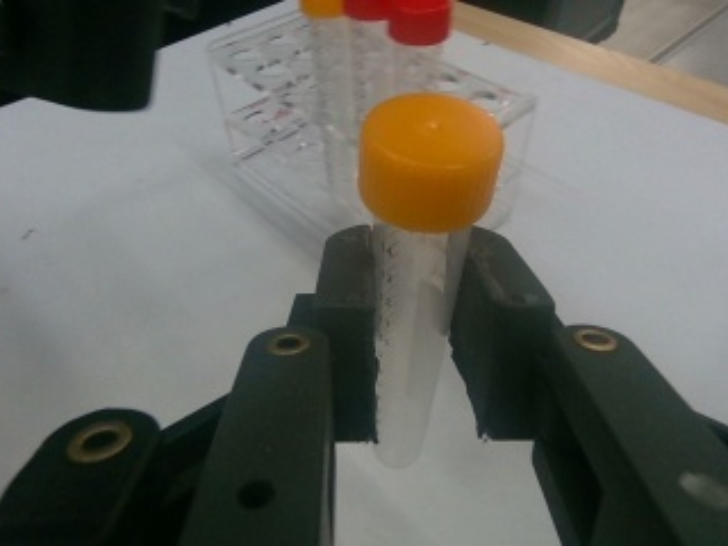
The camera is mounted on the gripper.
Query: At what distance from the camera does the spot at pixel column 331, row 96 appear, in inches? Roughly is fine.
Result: about 8 inches
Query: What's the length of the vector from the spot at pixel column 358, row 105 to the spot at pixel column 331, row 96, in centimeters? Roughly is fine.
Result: about 2 centimeters
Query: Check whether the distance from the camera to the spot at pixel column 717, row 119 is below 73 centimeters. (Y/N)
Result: Y
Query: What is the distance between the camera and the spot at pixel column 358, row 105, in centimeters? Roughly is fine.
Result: about 20 centimeters
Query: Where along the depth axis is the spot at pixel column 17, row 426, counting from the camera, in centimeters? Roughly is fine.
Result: about 20 centimeters
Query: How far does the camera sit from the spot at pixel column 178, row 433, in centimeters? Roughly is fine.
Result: about 7 centimeters
